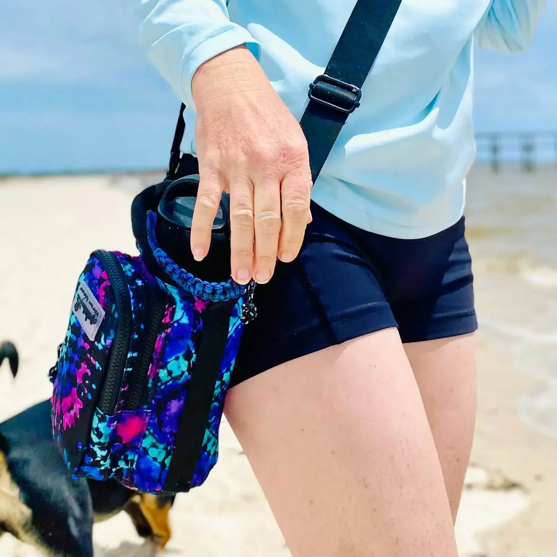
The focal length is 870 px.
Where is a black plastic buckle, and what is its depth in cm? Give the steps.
Location: (336, 93)
Endpoints: (310, 85), (359, 101)
Apparent size = sqrt((359 - 310)^2 + (101 - 85)^2) = 52 px
Physical size: about 4.6 cm
Distance = focal length * physical size / apparent size = 870 * 4.6 / 52 = 77.0 cm
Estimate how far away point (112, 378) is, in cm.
80.8
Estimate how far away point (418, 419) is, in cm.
77.3
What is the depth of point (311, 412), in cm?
76.2
